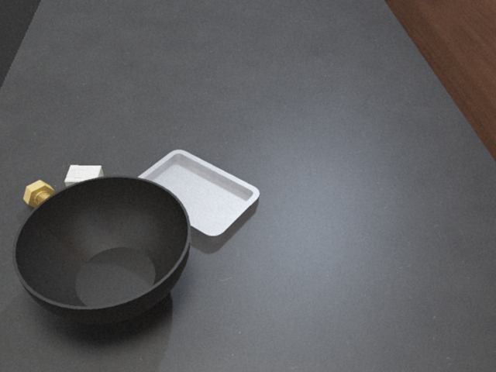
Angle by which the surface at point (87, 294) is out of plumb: 90°
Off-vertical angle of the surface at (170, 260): 44°
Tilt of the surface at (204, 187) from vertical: 90°
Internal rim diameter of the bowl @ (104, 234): 0.135m
